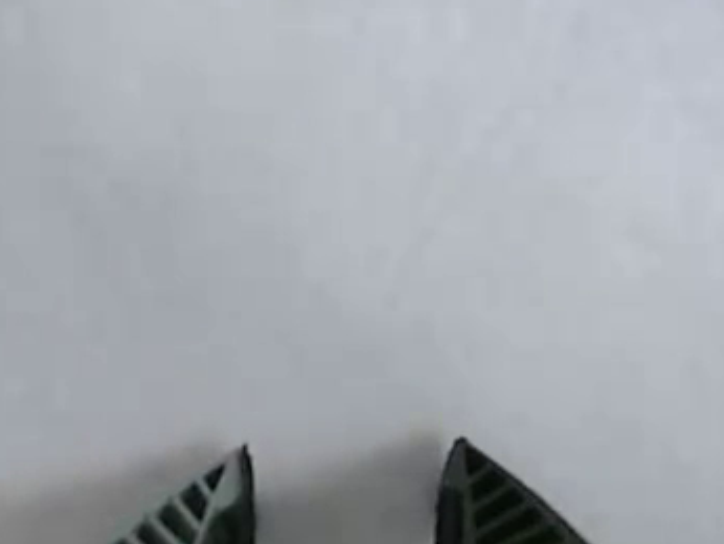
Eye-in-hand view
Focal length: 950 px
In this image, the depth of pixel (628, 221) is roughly 13.6 centimetres.
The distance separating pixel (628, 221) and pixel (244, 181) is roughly 5.4 centimetres.
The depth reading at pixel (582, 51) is 13.8 centimetres.
